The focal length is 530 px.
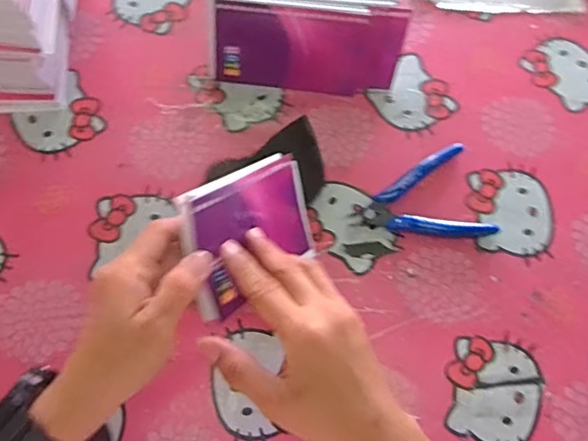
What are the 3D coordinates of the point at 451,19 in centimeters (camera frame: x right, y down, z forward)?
(15.8, -20.2, 53.3)

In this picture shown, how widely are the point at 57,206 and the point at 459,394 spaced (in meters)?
0.355

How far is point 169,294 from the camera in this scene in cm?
29.5

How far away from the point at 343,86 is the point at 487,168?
149 millimetres

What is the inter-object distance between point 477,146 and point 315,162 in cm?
15.1

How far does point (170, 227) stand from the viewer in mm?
316

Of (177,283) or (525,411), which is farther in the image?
(525,411)

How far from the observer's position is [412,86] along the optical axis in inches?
19.72

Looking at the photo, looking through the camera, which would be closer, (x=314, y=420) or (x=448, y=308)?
(x=314, y=420)

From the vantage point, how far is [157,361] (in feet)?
0.961

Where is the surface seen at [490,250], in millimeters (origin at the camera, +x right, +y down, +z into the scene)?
(166, 26, 452)

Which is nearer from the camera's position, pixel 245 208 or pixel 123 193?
pixel 245 208

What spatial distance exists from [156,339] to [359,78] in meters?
0.303

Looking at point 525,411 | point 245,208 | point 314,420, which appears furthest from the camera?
point 525,411

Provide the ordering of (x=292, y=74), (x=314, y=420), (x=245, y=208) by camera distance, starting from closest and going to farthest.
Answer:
(x=314, y=420), (x=245, y=208), (x=292, y=74)

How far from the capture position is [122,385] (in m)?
0.288

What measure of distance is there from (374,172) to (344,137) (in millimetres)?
42

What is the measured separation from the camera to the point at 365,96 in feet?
1.621

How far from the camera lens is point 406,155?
1.563ft

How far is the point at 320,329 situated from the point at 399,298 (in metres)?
0.154

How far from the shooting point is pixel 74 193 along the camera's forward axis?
1.440ft

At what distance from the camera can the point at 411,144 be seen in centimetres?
48.0

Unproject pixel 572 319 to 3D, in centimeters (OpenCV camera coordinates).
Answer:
(22.7, 8.1, 43.8)
